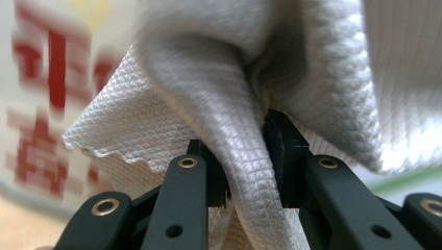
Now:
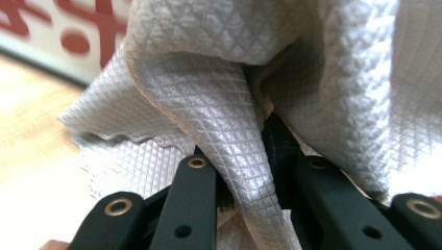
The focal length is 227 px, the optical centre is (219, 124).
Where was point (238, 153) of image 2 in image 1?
moved
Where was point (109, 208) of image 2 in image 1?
on the gripper
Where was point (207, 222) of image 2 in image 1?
on the gripper
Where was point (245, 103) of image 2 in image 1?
moved
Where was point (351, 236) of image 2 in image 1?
on the gripper
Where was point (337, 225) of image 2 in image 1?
on the gripper
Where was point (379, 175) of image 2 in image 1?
moved
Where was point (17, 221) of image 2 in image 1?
out of view
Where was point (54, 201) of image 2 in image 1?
out of view
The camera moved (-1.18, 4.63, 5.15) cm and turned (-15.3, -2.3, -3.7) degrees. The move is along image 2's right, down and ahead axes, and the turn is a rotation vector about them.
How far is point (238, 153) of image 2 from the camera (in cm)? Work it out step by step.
In image 1: it moved, so can't triangulate
Depth ≈ 7.0 cm
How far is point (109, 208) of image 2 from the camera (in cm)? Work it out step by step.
In image 1: it moves with the camera, so can't triangulate
Depth ≈ 5.9 cm
